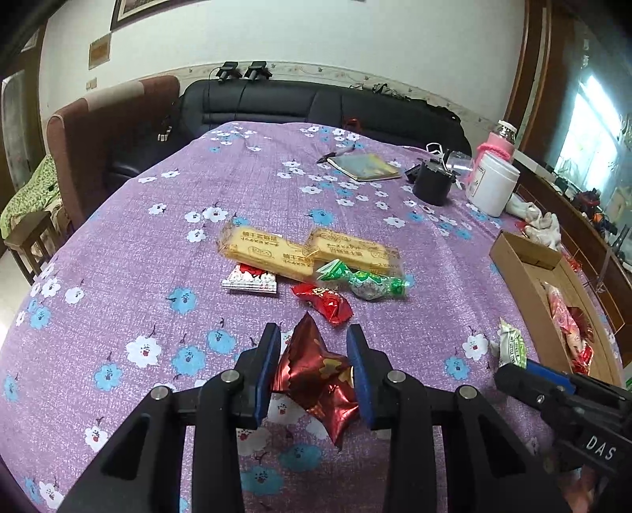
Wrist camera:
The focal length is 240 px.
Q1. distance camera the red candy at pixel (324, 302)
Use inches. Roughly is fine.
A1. 6 inches.

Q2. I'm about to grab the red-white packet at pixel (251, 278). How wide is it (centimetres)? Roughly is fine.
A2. Close to 2 centimetres.

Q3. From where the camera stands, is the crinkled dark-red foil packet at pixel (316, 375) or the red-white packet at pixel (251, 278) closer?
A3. The crinkled dark-red foil packet is nearer the lens.

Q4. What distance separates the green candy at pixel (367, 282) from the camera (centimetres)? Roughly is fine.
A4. Somewhere near 17 centimetres.

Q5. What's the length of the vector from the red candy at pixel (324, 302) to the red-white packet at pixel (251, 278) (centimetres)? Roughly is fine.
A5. Estimated: 5 centimetres.

